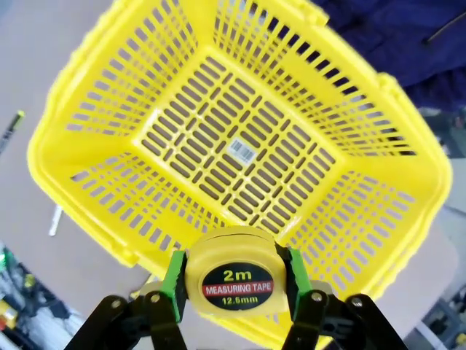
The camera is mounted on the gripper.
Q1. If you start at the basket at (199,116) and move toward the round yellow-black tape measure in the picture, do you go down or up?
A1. down

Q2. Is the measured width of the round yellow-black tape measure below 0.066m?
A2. Yes

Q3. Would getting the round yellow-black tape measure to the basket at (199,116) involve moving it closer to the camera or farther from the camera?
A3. farther

